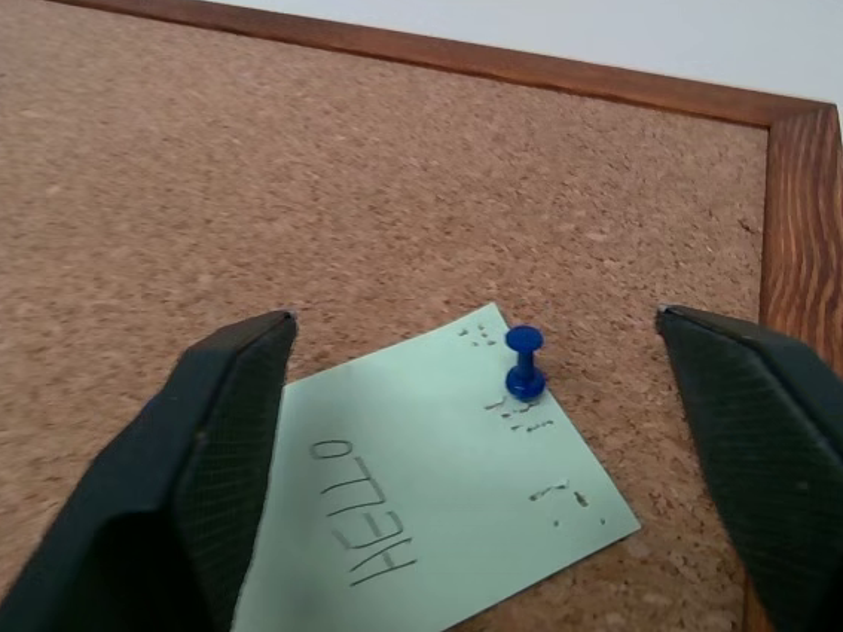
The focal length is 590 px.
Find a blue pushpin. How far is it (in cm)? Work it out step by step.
Location: (524, 360)
Edges: (526, 326), (526, 402)
Size in pixels = 402 − 326 = 76 px
Real size ≈ 1.4 cm
Depth = focal length × real size / size in pixels = 590 × 1.4 / 76 = 10.9 cm
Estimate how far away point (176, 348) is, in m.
0.119
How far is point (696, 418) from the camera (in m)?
0.094
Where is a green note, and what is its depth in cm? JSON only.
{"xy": [427, 513], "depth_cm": 9.5}
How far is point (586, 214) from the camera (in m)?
0.143
